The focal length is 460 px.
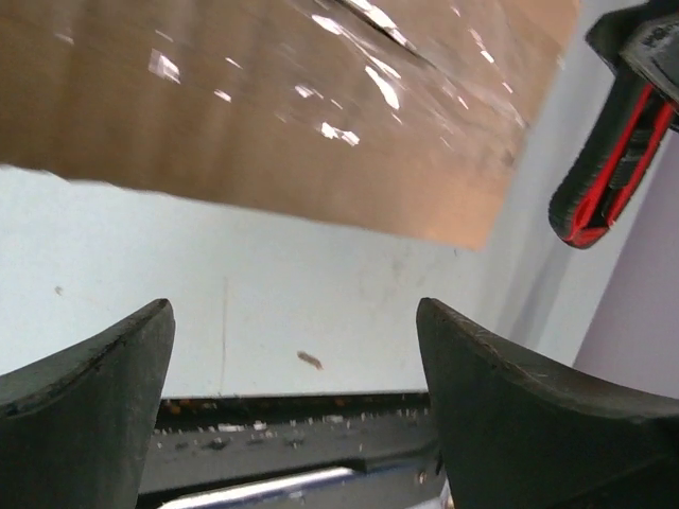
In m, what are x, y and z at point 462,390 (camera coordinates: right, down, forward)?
(0.029, 0.033, 0.112)

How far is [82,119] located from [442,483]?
1.689ft

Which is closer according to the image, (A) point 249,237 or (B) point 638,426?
(B) point 638,426

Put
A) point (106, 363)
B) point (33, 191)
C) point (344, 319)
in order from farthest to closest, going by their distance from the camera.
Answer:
point (344, 319) > point (33, 191) > point (106, 363)

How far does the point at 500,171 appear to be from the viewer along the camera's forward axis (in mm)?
403

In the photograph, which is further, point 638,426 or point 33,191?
point 33,191

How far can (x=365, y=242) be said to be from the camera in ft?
1.028

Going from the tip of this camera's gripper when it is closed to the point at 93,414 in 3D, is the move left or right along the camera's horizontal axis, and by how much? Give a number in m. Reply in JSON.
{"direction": "left", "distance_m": 0.035}

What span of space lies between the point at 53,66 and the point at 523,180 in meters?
0.391

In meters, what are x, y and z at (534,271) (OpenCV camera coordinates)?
(0.213, 0.019, 0.520)

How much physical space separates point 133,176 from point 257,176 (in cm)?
6.5

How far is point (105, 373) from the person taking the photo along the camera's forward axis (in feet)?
0.305

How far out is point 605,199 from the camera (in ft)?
0.828

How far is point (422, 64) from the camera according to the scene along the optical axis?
29.8 cm

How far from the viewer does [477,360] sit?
10.2 centimetres

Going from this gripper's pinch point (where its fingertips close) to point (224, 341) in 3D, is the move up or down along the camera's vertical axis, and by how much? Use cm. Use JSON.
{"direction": "down", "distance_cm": 3.2}

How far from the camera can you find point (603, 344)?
0.781 m

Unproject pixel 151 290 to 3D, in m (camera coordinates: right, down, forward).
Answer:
(-0.093, 0.017, 0.217)

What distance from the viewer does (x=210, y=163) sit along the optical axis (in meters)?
0.218

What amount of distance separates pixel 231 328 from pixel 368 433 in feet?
0.627

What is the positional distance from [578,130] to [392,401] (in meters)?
0.333

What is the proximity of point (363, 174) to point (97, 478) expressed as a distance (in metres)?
0.234

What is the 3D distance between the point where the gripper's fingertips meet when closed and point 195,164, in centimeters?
10.4

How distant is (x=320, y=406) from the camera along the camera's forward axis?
1.107 ft

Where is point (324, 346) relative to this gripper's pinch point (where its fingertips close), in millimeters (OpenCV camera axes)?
(3, 46, 170)

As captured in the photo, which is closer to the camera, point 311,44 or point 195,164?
point 195,164

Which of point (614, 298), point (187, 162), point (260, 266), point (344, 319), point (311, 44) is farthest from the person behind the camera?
point (614, 298)
